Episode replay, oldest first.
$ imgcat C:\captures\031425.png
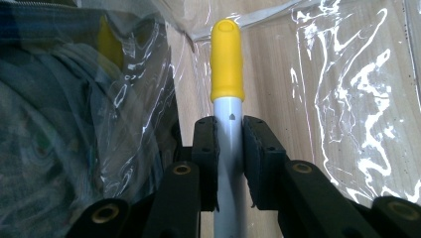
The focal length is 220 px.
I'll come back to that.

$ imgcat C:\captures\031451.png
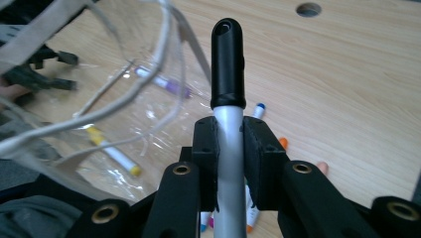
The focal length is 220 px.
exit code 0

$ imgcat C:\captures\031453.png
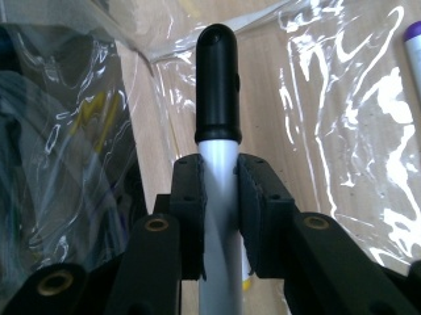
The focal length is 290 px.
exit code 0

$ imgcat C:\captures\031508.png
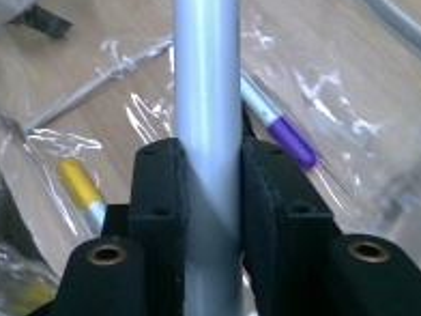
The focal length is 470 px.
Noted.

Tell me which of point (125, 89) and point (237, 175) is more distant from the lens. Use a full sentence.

From the camera's viewpoint, the farther of point (125, 89) and point (237, 175) is point (125, 89).

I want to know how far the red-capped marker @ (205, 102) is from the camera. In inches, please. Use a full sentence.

The photo places the red-capped marker @ (205, 102) at a depth of 4in.

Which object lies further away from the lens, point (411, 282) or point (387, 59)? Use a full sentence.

Comparing how far point (411, 282) and point (387, 59) are from the camera, the farther is point (387, 59).

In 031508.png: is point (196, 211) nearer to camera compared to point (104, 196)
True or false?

True

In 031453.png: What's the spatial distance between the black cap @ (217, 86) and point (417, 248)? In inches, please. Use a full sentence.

Measured point to point, the black cap @ (217, 86) and point (417, 248) are 7in apart.

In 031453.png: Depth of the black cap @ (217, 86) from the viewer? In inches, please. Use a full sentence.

The black cap @ (217, 86) lies at roughly 4in from the camera.

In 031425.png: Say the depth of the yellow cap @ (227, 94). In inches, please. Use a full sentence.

The distance from the camera to the yellow cap @ (227, 94) is 4in.

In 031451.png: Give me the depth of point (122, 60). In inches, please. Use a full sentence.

The camera's distance to point (122, 60) comes out to 19in.

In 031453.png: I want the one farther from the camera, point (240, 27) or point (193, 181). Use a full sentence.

Of point (240, 27) and point (193, 181), the one with the larger depth is point (240, 27).

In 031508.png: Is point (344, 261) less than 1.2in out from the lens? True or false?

False

